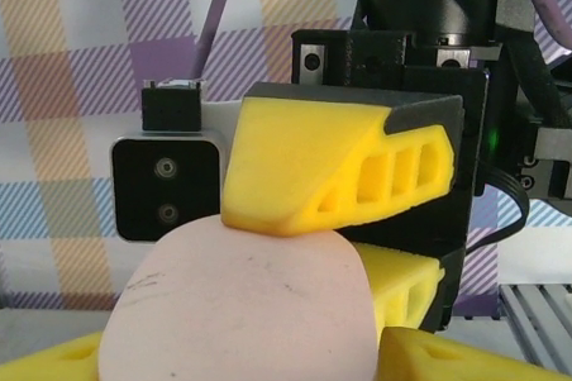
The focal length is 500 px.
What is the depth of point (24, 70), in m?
0.674
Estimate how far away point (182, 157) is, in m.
0.181
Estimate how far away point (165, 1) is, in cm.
61.2
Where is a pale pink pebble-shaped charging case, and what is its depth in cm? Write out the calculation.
Location: (238, 351)
Opposite edges: (101, 343), (376, 343)
Size in the image = 376 - 101 = 275 px
Real size: about 3.9 cm
Distance from the camera = focal length * real size / size in the image = 500 * 3.9 / 275 = 7.1 cm
